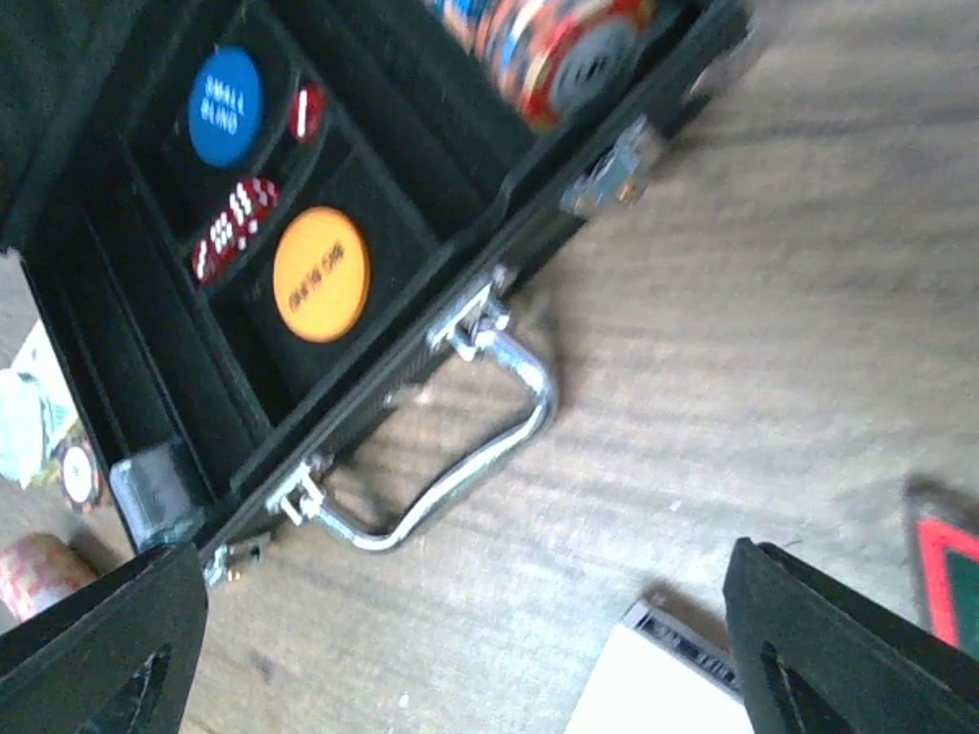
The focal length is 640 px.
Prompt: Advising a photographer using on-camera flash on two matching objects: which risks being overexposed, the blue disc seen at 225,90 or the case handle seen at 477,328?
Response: the case handle

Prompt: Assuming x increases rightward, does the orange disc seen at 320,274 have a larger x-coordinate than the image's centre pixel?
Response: no

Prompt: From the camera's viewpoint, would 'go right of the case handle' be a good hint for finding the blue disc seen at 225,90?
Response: no

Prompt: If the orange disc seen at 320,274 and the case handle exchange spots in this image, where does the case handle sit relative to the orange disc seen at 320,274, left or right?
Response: left

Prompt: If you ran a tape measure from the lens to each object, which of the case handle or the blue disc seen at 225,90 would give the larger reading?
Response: the blue disc

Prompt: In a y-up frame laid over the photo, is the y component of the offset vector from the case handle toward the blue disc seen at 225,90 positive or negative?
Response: positive

